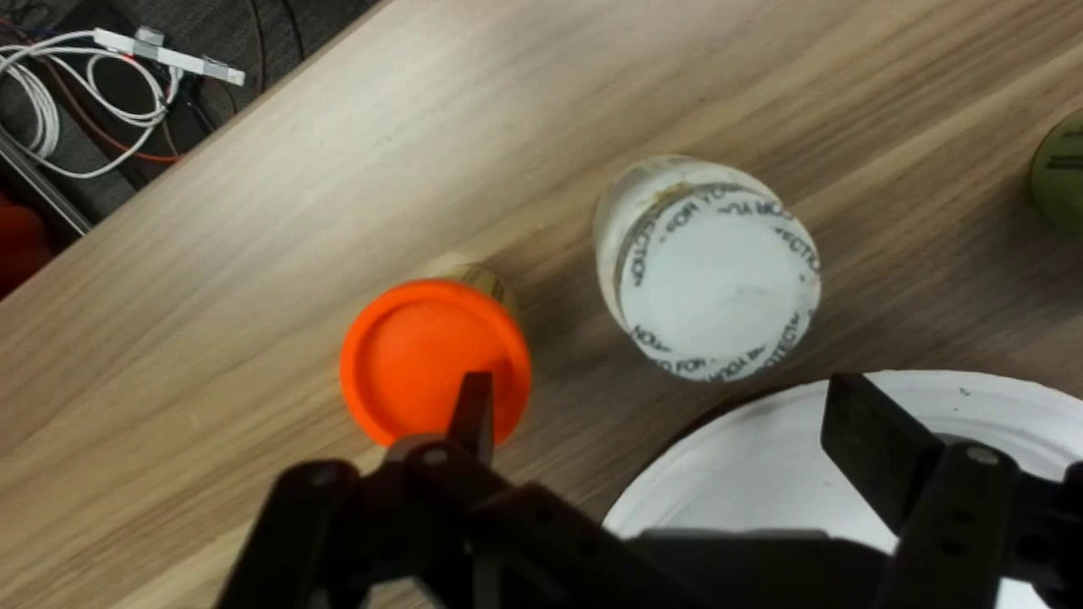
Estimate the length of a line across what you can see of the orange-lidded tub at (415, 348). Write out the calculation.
Real size ≈ 5.0 cm
Opposite edges: (340, 365), (530, 359)
Size in the image = √((530 − 340)² + (365 − 359)²) = 190 px
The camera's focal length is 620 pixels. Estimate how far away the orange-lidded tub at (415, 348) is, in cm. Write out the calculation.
Depth = focal length × real size ÷ size in the image = 620 × 5.0 ÷ 190 = 16.3 cm
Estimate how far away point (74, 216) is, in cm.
129.9
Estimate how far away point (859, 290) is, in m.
0.206
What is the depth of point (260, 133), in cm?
20.3
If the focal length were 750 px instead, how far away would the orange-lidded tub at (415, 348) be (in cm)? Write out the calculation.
Depth = focal length × real size ÷ size in the image = 750 × 5.0 ÷ 190 = 19.7 cm
